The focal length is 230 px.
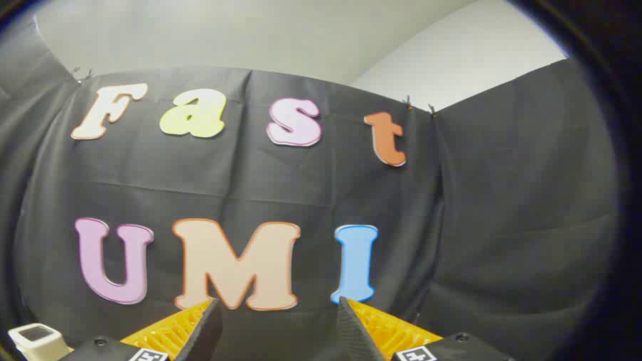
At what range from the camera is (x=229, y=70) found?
2.721ft

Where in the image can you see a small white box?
(38, 342)

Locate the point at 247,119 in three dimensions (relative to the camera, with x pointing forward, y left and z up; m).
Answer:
(0.760, 0.248, 0.252)

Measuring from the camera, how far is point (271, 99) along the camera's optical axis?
2.749ft

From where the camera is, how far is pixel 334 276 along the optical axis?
26.22 inches

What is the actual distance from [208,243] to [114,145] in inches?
20.02

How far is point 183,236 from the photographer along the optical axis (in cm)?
52.9

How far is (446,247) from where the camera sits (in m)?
0.829

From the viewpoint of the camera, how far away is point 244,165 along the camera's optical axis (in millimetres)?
688

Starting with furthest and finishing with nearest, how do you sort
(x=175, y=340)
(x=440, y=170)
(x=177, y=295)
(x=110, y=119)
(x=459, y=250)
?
(x=440, y=170), (x=459, y=250), (x=110, y=119), (x=177, y=295), (x=175, y=340)

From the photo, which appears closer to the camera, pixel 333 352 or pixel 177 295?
pixel 177 295

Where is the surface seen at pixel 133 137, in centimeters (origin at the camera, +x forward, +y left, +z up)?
(57.6, 60.3, 19.1)

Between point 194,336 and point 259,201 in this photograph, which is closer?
point 194,336

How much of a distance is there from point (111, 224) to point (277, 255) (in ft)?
1.684

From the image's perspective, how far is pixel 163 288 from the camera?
1.485 feet

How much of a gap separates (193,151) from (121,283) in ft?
1.672

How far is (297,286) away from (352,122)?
0.736m

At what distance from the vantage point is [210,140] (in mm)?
676
